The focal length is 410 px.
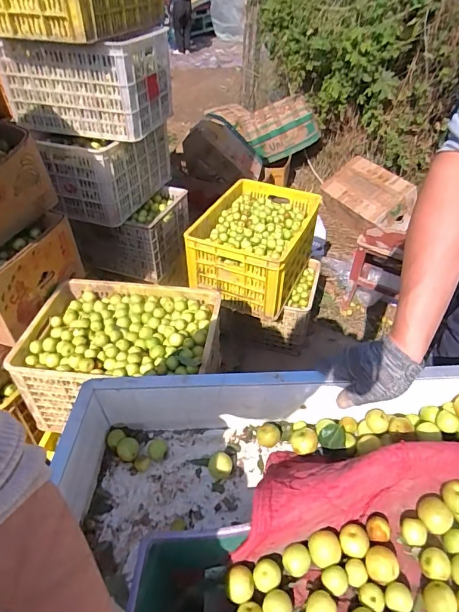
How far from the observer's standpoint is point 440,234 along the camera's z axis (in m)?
0.500

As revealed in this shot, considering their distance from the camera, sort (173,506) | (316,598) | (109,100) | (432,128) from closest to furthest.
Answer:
(316,598) < (173,506) < (109,100) < (432,128)

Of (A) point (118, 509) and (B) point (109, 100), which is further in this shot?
(B) point (109, 100)

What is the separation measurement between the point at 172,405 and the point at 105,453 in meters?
0.124

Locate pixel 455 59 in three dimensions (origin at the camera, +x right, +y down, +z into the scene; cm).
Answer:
(117.0, -127.3, 204.0)

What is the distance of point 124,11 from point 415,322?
122.0 centimetres

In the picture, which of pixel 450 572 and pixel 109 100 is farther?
pixel 109 100

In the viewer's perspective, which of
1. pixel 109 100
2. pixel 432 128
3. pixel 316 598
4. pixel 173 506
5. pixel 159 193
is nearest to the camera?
pixel 316 598

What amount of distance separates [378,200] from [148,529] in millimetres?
2401

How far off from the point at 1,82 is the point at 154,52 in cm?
52.1

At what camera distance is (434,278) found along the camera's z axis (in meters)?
0.513

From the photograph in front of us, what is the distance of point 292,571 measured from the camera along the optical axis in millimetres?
480

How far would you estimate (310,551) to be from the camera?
0.487 meters

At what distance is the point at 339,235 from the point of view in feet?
9.021

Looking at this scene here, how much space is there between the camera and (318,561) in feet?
1.580

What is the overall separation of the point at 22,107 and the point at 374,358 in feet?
4.694

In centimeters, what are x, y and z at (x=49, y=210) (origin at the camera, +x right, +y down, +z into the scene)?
(-51.2, -27.6, 118.1)

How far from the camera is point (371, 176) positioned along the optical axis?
2.586 metres

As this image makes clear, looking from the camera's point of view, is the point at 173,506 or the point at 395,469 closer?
the point at 395,469

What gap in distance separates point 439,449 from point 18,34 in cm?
143.9

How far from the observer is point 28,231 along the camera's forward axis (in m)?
1.165

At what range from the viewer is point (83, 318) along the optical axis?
45.50 inches

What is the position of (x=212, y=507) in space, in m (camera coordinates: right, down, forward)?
(-0.022, 0.267, 0.565)
